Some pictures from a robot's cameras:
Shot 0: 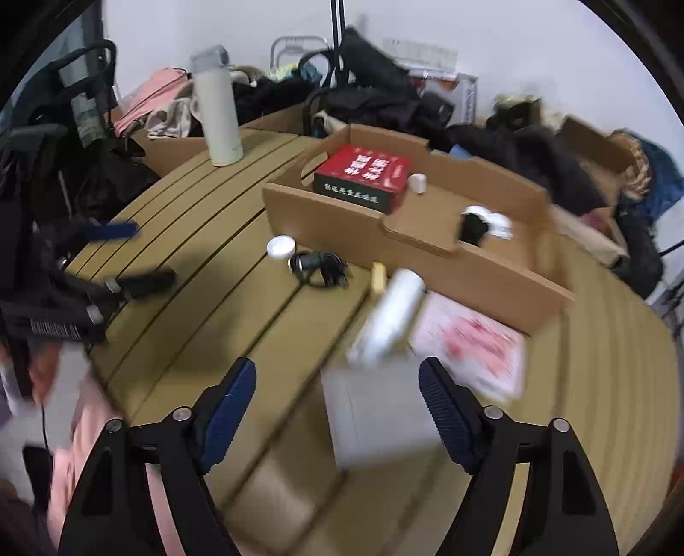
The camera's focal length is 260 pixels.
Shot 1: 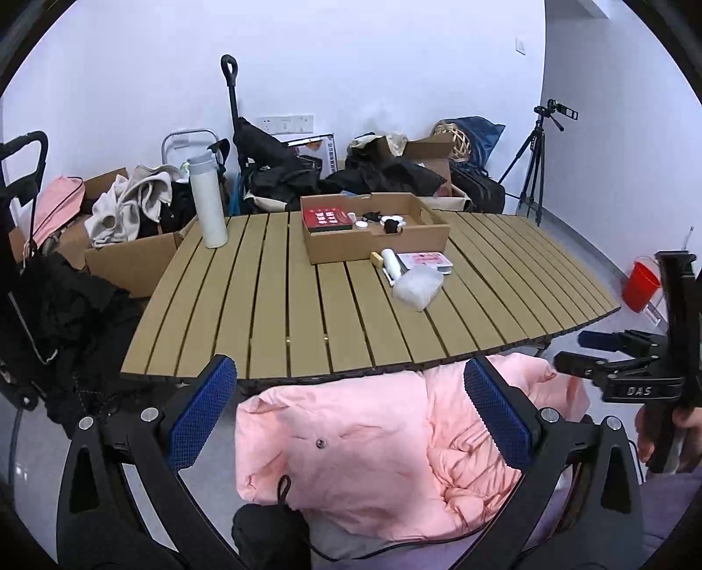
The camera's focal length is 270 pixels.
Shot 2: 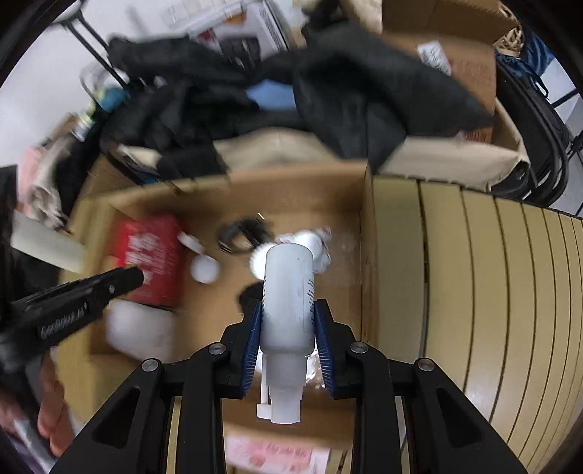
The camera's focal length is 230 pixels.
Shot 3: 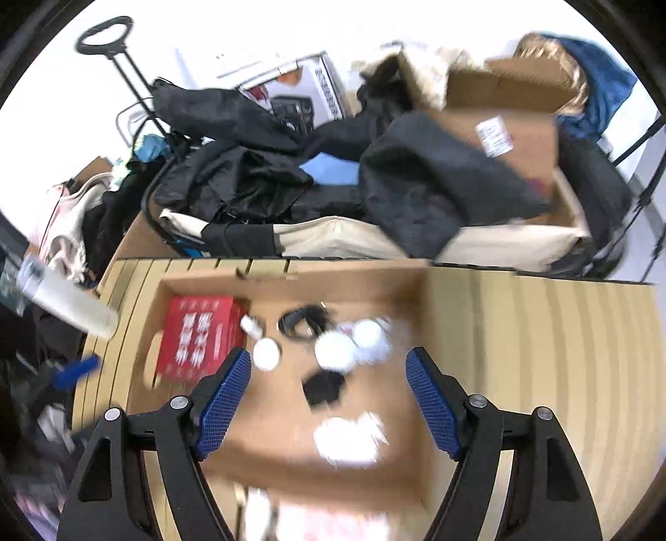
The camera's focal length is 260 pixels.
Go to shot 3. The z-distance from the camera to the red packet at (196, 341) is 0.26 meters.
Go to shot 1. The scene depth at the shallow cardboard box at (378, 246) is 0.54 meters.
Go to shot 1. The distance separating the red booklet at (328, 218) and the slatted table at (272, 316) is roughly 0.29 meters.
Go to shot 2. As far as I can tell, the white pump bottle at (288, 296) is 0.11 meters from the camera.
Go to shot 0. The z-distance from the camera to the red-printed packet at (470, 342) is 0.19 meters.
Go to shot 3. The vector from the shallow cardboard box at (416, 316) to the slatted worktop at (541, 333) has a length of 0.16 meters.
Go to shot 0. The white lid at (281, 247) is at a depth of 0.26 meters.
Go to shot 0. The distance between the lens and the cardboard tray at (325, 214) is 0.23 meters.
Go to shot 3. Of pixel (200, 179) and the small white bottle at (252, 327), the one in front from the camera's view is the small white bottle at (252, 327).
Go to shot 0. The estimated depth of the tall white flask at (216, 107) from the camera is 0.31 meters.
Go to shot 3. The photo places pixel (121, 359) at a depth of 0.31 meters.
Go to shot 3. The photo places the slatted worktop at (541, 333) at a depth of 0.21 meters.
